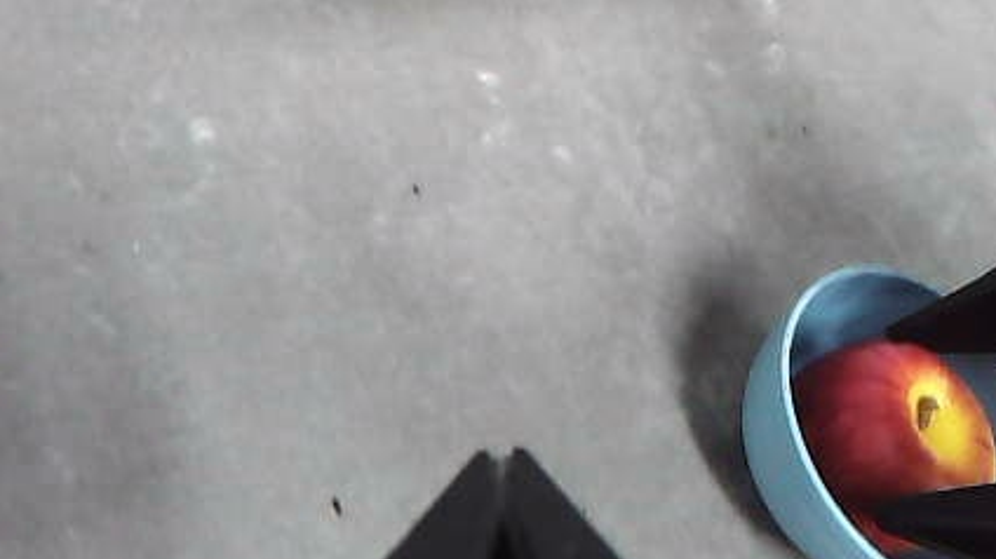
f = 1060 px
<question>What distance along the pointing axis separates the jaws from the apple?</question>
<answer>Approx. 20.9 cm.</answer>
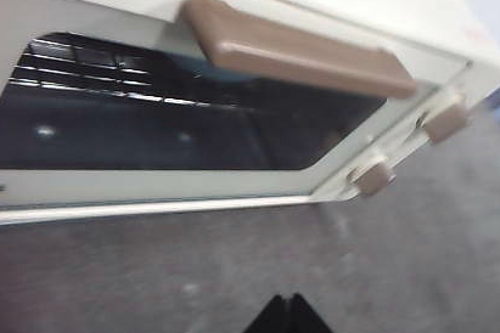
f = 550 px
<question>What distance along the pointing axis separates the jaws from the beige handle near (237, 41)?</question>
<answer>Approx. 9.5 cm.</answer>
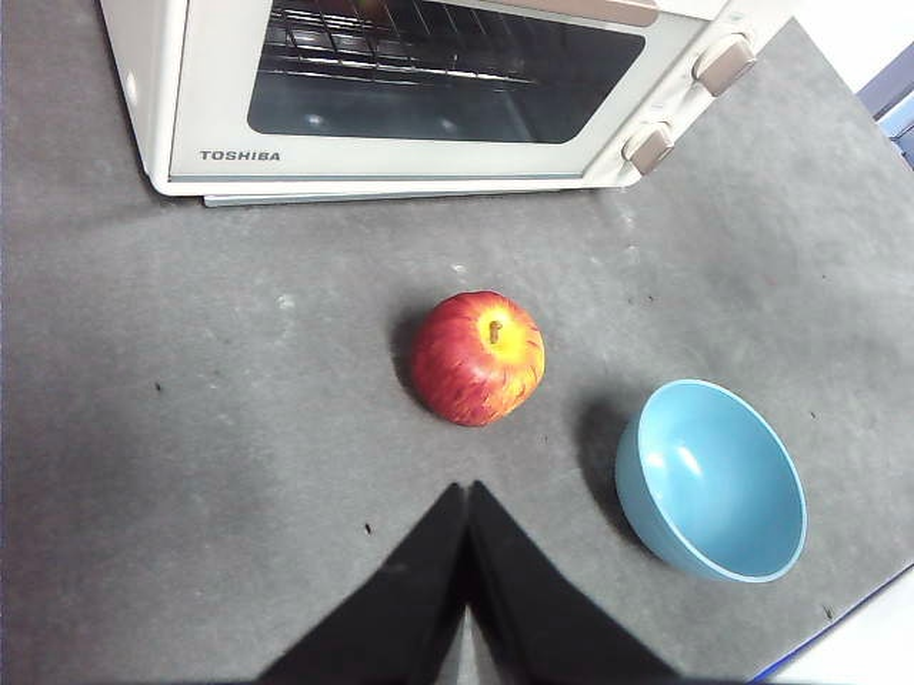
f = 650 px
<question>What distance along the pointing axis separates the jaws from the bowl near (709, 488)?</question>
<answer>Approx. 26.3 cm.</answer>
